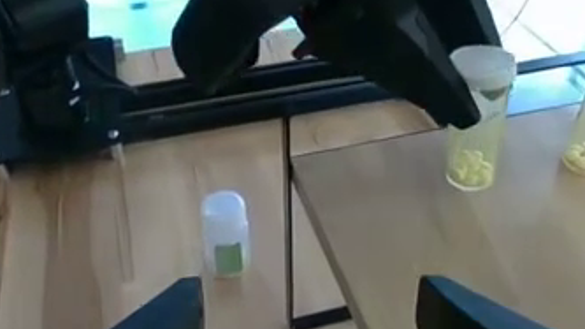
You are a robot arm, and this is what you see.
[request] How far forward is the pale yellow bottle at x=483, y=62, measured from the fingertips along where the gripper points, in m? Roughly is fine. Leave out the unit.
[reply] 0.14
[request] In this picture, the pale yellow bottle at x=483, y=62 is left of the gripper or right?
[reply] right
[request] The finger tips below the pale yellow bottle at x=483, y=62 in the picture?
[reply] yes
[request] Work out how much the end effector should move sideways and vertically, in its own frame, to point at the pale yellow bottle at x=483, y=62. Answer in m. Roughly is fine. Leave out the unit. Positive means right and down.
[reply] (0.08, -0.03)
